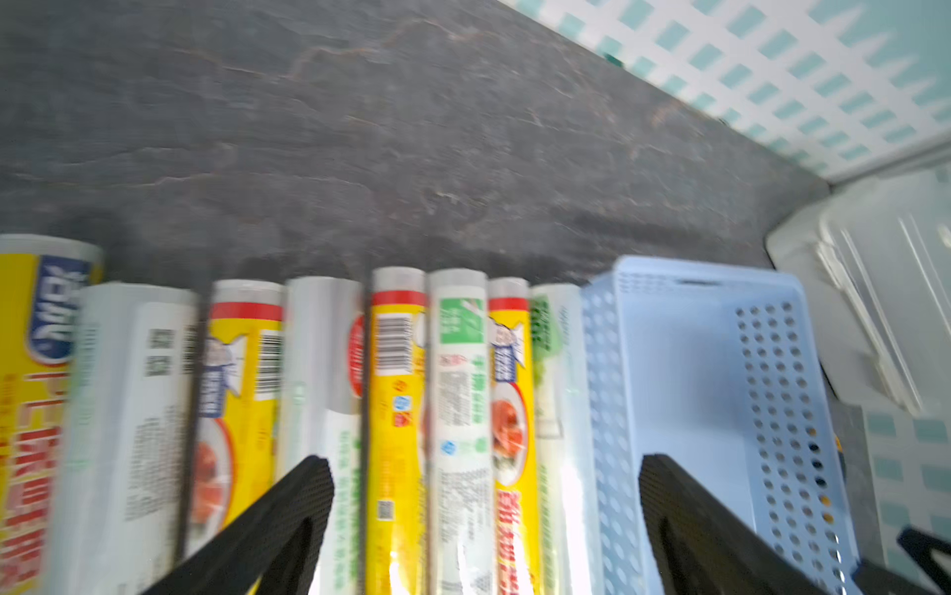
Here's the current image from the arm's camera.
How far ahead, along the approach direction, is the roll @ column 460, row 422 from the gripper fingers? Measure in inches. Around 4.1 in forward.
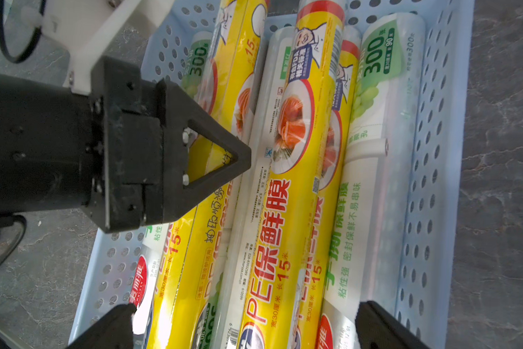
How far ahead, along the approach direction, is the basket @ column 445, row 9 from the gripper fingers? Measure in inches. Around 5.5 in forward.
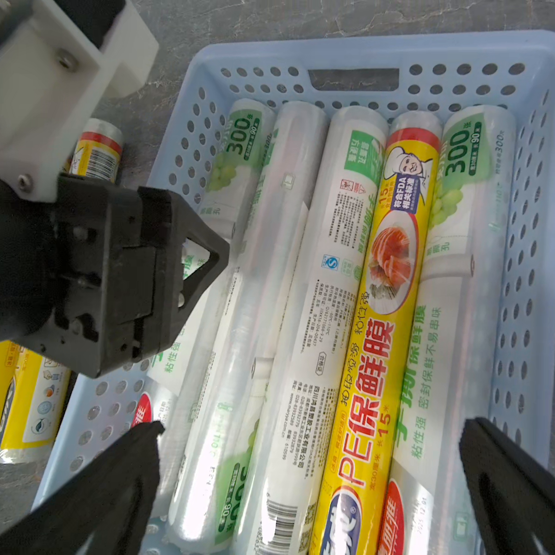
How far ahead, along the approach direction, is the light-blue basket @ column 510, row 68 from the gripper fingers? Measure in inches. Around 6.5 in forward.
